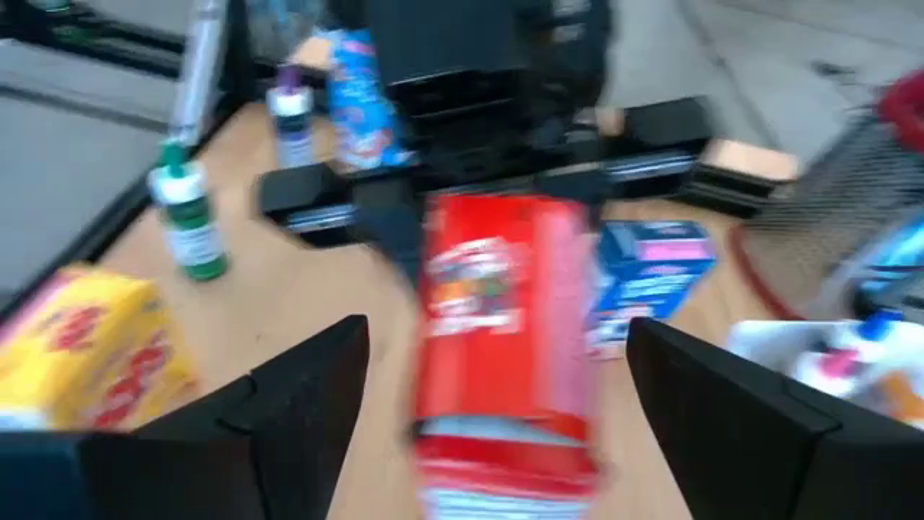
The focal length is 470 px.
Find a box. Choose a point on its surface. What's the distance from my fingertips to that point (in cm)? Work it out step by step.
Where the fingertips would meet: at (505, 336), depth ≈ 10.9 cm
Box: at (497, 312), depth ≈ 10.6 cm
Ahead = object depth - fingertip depth = 10.6 - 10.9 = -0.3 cm
Right of the fingertips ≈ -0.2 cm
Down from the fingertips ≈ -0.6 cm
Straight-line distance = sqrt(ahead^2 + right^2 + down^2) = sqrt((-0.3)^2 + (-0.2)^2 + (-0.6)^2) = 0.7 cm
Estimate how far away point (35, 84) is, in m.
1.745
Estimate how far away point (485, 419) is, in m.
0.093
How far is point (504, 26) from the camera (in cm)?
13.2
